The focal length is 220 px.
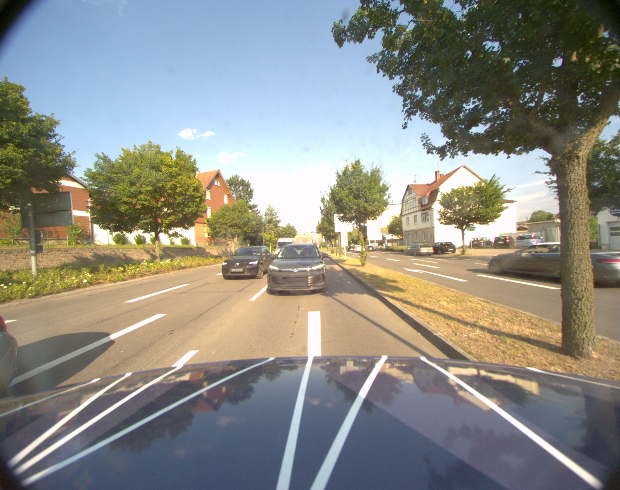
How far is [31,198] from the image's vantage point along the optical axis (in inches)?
327

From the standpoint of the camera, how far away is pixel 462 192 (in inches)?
812

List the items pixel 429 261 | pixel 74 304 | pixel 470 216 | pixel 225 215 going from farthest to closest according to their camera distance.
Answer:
pixel 225 215
pixel 470 216
pixel 429 261
pixel 74 304

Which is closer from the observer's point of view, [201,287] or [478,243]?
[201,287]

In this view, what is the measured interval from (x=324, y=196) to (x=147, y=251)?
63.4 ft

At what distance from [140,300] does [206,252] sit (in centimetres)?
2391

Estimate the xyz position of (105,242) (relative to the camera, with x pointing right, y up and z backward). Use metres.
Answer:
(-20.47, 0.55, -21.70)

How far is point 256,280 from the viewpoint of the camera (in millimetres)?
10407

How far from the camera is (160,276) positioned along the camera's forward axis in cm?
1264

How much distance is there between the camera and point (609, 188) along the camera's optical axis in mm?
10517

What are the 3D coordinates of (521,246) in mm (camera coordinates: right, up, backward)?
(23221, 95, -24055)

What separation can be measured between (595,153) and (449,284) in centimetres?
707

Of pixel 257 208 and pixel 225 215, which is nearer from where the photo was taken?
pixel 225 215

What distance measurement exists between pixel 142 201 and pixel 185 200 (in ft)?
10.3

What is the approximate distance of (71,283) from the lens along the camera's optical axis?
9060 millimetres

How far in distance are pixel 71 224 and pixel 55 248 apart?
499 inches

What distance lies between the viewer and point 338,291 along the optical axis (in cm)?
781

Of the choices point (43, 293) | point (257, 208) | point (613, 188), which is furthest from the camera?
point (257, 208)

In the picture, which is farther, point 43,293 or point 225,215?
point 225,215

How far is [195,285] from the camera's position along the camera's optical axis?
32.4 feet

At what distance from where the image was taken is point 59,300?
7.46 meters

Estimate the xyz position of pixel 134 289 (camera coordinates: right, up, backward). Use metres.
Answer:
(-7.63, -1.81, -9.39)

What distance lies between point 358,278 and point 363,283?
1190 mm
